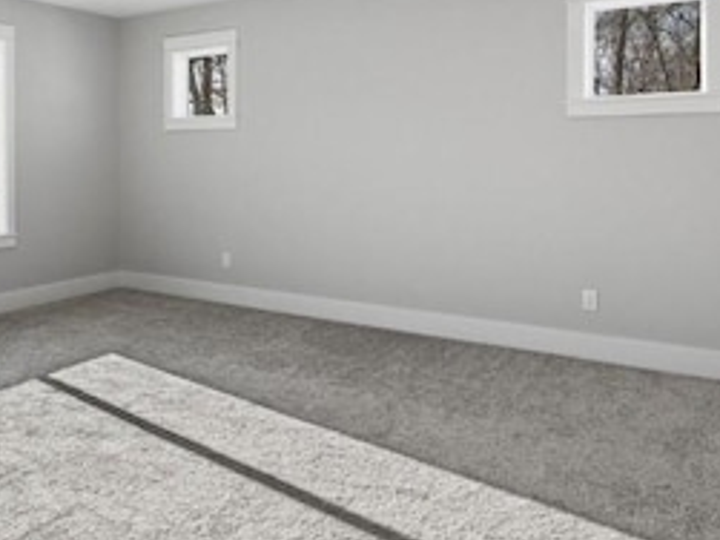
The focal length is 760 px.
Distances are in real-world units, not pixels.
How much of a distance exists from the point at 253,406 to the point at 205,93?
3.22m

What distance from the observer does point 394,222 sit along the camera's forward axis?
17.6 ft

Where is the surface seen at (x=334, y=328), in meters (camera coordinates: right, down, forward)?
(-0.23, 0.38, 5.36)

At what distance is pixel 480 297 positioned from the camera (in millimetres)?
5199

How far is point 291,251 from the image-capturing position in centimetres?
574

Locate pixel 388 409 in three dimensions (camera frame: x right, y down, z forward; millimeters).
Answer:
(82, 627, 3836)

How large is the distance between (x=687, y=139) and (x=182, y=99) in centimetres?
358

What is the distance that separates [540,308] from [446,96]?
1.42m

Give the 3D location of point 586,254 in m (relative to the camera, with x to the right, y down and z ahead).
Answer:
(1.23, -0.13, 4.92)

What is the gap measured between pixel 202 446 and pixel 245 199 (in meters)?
2.94

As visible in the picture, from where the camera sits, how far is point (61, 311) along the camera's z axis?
5442 millimetres

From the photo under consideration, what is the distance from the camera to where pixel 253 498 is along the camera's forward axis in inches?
110

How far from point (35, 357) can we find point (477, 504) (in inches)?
103

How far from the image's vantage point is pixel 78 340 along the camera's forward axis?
468 centimetres

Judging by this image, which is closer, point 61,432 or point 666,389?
point 61,432

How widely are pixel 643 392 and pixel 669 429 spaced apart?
54 cm

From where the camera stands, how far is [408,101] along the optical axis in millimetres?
5181

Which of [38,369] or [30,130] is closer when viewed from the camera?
[38,369]

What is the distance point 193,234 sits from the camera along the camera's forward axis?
611cm

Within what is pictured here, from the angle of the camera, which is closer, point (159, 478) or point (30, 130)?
point (159, 478)

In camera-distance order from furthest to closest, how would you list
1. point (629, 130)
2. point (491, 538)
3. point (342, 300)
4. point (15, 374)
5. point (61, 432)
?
1. point (342, 300)
2. point (629, 130)
3. point (15, 374)
4. point (61, 432)
5. point (491, 538)

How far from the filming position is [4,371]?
13.0ft

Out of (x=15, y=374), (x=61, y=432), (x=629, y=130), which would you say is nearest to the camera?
(x=61, y=432)
